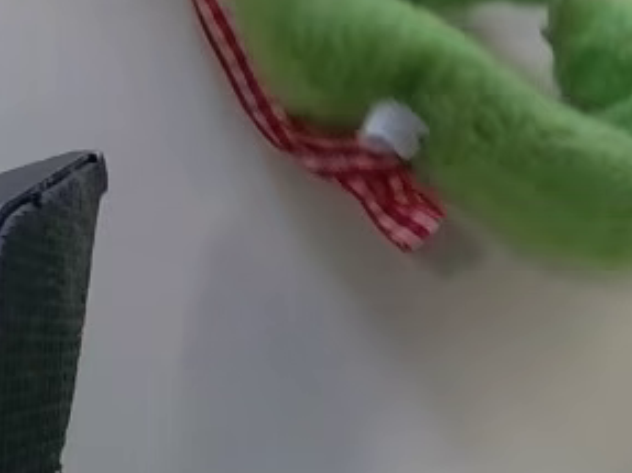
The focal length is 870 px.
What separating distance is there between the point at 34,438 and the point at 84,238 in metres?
0.03

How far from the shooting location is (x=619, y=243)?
0.389 ft

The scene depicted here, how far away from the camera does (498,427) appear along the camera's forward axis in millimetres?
130

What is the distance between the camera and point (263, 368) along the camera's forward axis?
129mm

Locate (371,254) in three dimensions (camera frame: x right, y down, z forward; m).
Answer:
(0.009, 0.003, 0.138)

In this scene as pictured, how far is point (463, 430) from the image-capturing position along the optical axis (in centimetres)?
13.0

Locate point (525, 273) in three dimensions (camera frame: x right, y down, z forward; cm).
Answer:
(3.3, 0.6, 13.9)

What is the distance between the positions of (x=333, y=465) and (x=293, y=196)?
40 millimetres

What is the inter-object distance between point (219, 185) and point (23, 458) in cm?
6.8

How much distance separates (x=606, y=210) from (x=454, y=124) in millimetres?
23

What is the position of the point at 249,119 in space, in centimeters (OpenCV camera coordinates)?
(-1.1, -1.9, 14.1)

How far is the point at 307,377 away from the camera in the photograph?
5.10 inches

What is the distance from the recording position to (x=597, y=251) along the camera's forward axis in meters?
0.12

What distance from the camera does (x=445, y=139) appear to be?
11.8 cm

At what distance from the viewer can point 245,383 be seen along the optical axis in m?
0.13

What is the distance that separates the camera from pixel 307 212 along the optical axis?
13.8cm

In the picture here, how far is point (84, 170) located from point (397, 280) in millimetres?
55
